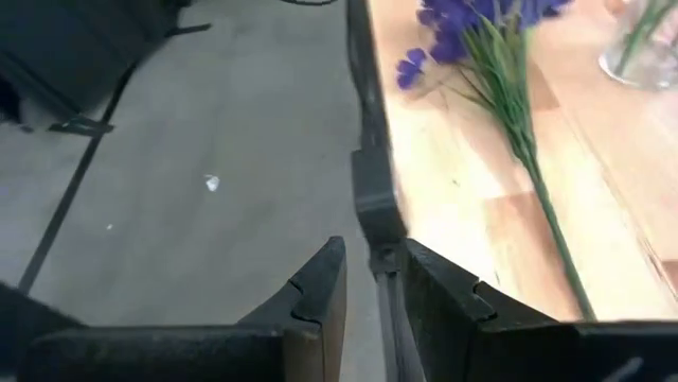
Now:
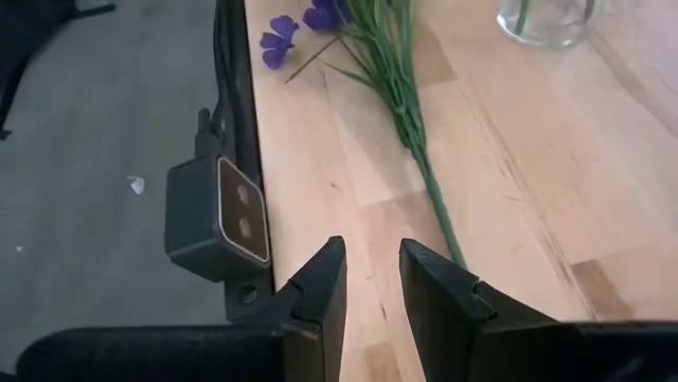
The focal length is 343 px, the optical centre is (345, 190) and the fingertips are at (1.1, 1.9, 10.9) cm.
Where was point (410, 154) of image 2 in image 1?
[521, 163]
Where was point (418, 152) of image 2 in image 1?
[530, 161]
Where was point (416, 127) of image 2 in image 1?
[529, 143]
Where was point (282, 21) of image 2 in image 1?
[416, 52]
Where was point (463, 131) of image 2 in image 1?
[565, 148]
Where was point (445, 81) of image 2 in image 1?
[550, 108]
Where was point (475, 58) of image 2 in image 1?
[577, 92]
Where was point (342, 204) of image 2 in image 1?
[462, 197]
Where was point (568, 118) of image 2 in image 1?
[663, 146]
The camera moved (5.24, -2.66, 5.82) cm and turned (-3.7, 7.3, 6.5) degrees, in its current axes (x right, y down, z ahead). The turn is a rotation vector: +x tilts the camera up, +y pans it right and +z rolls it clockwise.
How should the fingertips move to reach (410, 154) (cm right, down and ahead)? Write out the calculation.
Match in image 1: (521, 163)
Lens distortion: small
With the camera's turn undone = (521, 163) rotated by (3.7, -7.3, -6.5) degrees = (465, 126)
Disparity in x = 465 − 410 = 55 px
Pixels from centre = 465 − 345 = 120 px
Depth = (focal length × move right − pixels from centre × move ahead) / disparity = (343 × 5.24 − 120 × 5.82) / 55 = (1797.32 − 698.4) / 55 = 1098.92 / 55 = 20.0 cm
Right of the camera = (x − centre x) × depth / focal length = (410 − 345) × 20.0 / 343 = 3.8 cm
Down from the camera = (y − centre y) × depth / focal length = (154 − 190) × 20.0 / 343 = -2.1 cm
From the fingertips = (right, down, depth) − fingertips = (3.8, -2.1, 20.0) − (1.1, 1.9, 10.9) = (2.7, -4.0, 9.1) cm
Between the fingers? no
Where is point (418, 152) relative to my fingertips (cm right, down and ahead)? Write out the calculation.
Match in image 1: (530, 161)
Lens distortion: small
With the camera's turn undone = (530, 161) rotated by (3.7, -7.3, -6.5) degrees = (473, 123)
Disparity in x = 473 − 418 = 55 px
Pixels from centre = 473 − 345 = 128 px
Depth = (focal length × move right − pixels from centre × move ahead) / disparity = (343 × 5.24 − 128 × 5.82) / 55 = (1797.32 − 744.96) / 55 = 1052.36 / 55 = 19.1 cm
Right of the camera = (x − centre x) × depth / focal length = (418 − 345) × 19.1 / 343 = 4.1 cm
Down from the camera = (y − centre y) × depth / focal length = (152 − 190) × 19.1 / 343 = -2.1 cm
From the fingertips = (right, down, depth) − fingertips = (4.1, -2.1, 19.1) − (1.1, 1.9, 10.9) = (3.0, -4.0, 8.2) cm
Between the fingers? no
